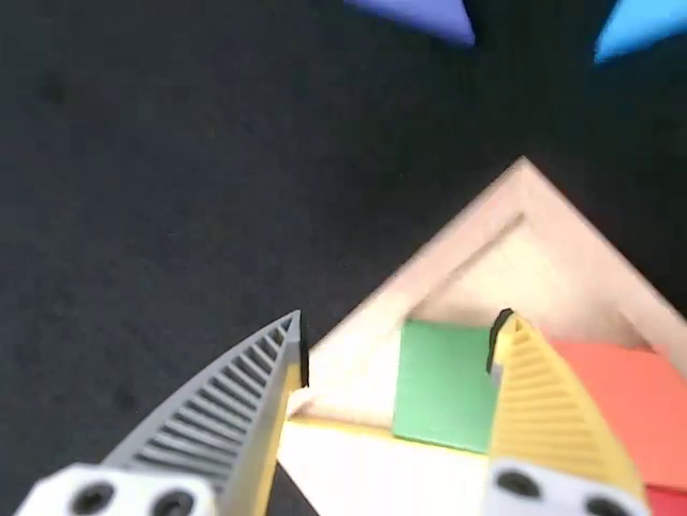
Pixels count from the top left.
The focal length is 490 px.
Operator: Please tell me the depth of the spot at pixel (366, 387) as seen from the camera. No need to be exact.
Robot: 16 cm.
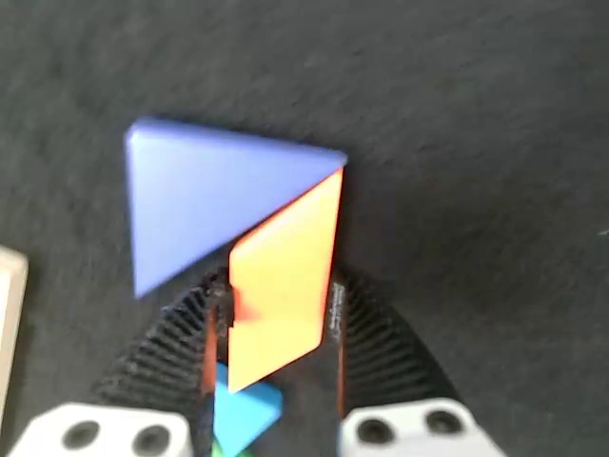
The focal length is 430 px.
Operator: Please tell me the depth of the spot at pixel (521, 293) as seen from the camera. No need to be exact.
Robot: 13 cm.
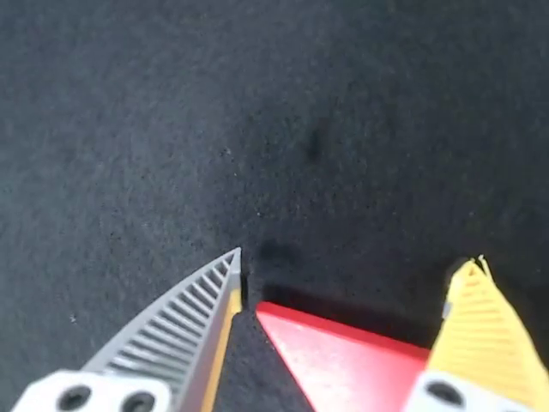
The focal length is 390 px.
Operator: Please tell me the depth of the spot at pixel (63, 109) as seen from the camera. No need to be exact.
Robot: 13 cm.
